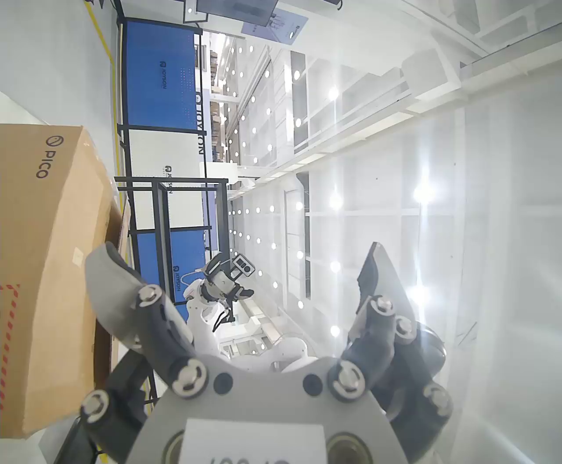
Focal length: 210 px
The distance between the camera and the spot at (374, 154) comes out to 15.3 ft.
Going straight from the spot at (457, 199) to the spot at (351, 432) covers 14.8 ft.
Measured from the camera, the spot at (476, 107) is 8.9 ft away.
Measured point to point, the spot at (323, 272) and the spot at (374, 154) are 10.6 ft apart.
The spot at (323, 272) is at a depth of 19.4 ft.
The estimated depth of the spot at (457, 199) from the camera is 10.8 ft.
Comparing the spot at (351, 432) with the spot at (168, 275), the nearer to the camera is the spot at (351, 432).
